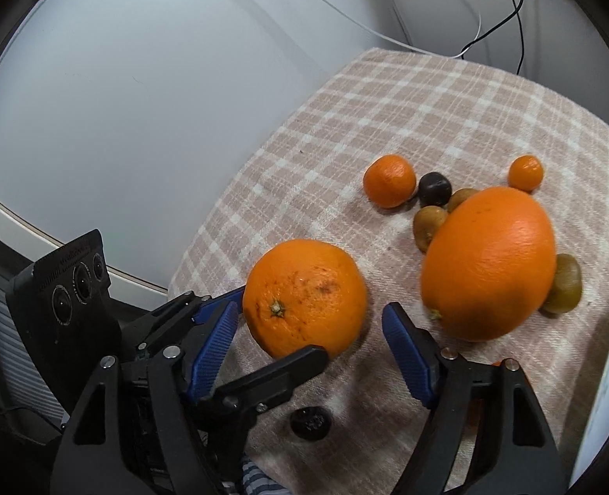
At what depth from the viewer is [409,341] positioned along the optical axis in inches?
3.39

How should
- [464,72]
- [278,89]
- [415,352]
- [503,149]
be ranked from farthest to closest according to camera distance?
1. [278,89]
2. [464,72]
3. [503,149]
4. [415,352]

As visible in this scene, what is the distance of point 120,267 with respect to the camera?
0.830ft

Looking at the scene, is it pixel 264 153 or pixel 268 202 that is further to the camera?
pixel 264 153

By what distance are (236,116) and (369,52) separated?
0.726ft

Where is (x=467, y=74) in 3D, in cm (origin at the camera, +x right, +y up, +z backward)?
(17.7, 18.6, -16.3)

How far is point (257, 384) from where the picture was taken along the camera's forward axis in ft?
0.29

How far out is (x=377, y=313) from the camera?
140 millimetres

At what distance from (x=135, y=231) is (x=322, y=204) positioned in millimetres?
232

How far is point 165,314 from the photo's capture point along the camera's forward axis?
160 mm

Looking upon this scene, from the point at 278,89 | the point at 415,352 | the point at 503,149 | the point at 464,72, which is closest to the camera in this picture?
the point at 415,352

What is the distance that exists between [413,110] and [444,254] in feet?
0.56

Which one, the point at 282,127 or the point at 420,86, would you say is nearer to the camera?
the point at 420,86

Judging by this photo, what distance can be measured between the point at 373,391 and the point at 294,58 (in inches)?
14.06

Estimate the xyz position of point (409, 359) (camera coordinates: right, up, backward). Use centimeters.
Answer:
(4.2, -4.6, -8.3)

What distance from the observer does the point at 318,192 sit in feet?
0.67

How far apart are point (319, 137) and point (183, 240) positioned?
8.46 inches

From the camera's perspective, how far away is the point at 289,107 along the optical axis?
28.1cm

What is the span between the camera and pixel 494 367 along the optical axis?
0.202ft

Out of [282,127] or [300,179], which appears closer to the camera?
[300,179]

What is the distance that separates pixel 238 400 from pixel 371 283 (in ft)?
0.35

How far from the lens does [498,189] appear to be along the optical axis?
0.263 feet

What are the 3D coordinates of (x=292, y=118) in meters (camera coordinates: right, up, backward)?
(-0.016, 0.165, -0.276)
